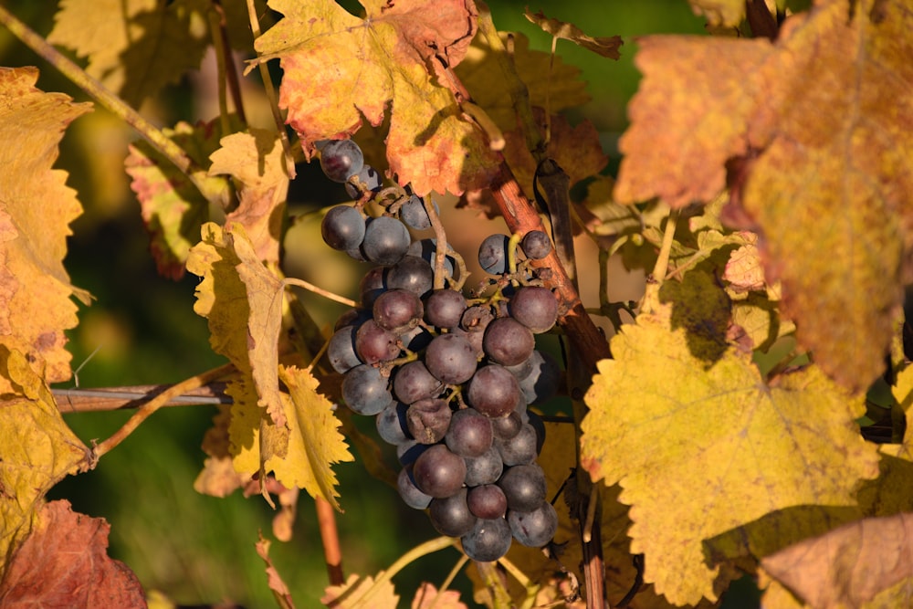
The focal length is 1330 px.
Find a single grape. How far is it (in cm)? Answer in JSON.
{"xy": [439, 471], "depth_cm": 36.5}
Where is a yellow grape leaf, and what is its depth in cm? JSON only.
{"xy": [173, 194], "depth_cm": 48.2}
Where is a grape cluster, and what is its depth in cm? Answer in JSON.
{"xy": [448, 367], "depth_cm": 35.7}
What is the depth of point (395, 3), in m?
0.360
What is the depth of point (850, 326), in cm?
29.4
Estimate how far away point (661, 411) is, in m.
0.348
